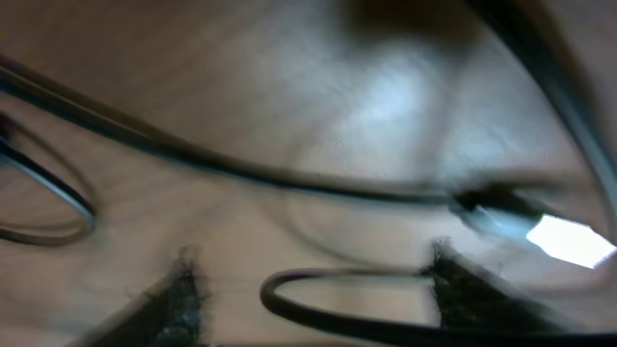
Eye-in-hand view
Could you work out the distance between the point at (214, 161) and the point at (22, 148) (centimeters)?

7.2cm

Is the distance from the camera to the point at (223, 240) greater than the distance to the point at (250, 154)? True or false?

True

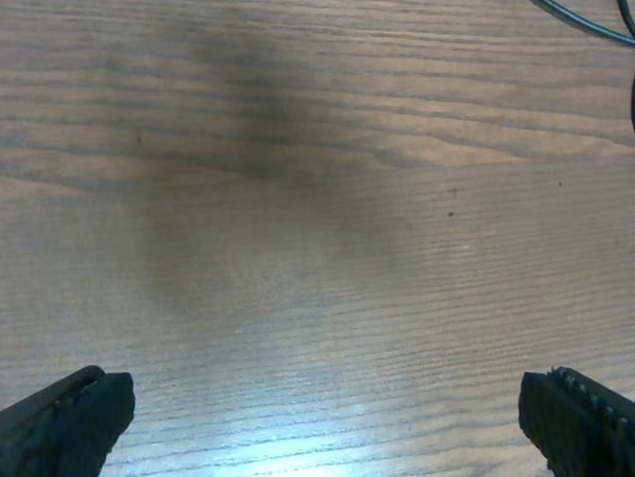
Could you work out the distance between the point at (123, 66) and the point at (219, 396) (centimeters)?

18.7cm

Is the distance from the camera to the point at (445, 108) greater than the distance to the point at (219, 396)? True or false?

True

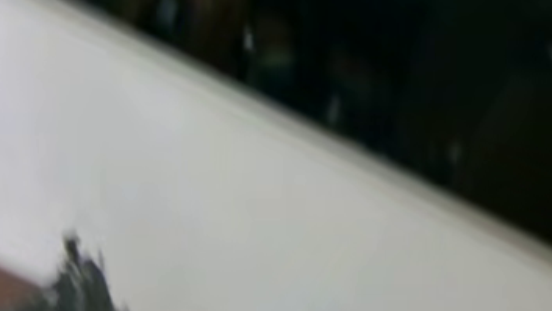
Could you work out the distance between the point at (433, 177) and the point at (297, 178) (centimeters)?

23.1cm

